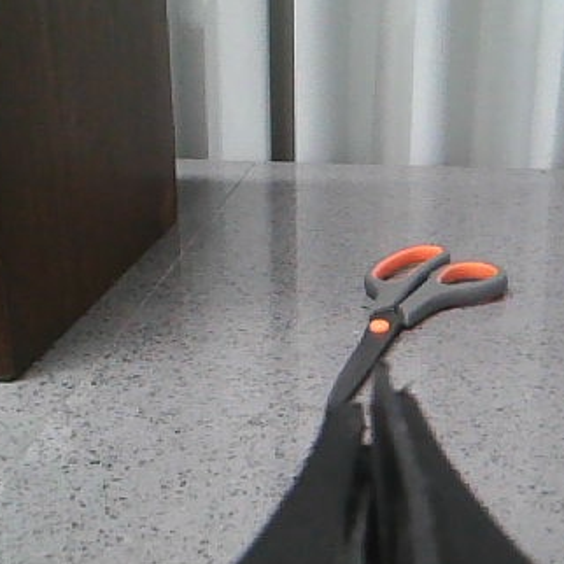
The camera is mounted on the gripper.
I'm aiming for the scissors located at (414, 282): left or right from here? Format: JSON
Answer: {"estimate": "right"}
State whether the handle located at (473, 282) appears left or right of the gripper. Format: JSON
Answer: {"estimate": "right"}
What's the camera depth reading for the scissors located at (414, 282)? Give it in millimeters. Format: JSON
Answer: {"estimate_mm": 486}
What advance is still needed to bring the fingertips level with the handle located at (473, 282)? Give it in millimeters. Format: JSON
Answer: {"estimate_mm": 345}
